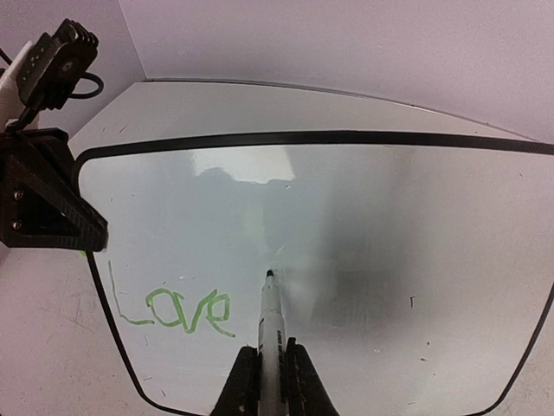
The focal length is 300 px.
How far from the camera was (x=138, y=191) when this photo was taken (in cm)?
14.2

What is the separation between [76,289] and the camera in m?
0.32

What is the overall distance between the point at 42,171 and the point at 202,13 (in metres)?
0.56

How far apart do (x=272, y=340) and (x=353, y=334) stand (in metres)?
0.07

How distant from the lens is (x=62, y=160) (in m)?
0.16

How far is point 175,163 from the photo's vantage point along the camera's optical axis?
0.440ft

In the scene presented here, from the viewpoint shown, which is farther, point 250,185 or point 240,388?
point 250,185

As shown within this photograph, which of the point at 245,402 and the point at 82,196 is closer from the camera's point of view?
the point at 245,402

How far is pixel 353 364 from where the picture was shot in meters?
0.16

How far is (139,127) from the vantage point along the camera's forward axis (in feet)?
1.77

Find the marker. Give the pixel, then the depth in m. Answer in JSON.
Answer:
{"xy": [273, 321], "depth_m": 0.111}

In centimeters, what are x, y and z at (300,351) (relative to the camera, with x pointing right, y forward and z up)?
(0.9, 8.6, -4.4)

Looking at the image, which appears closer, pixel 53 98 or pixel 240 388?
pixel 240 388

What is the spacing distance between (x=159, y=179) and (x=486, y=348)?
216 mm

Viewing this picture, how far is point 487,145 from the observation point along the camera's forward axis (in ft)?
0.36

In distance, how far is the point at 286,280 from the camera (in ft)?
0.47

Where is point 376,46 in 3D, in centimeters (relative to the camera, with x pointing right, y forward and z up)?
(18.5, 44.9, 28.7)

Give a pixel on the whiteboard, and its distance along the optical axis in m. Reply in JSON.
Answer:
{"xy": [389, 225], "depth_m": 0.128}

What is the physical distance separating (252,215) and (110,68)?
0.75 metres
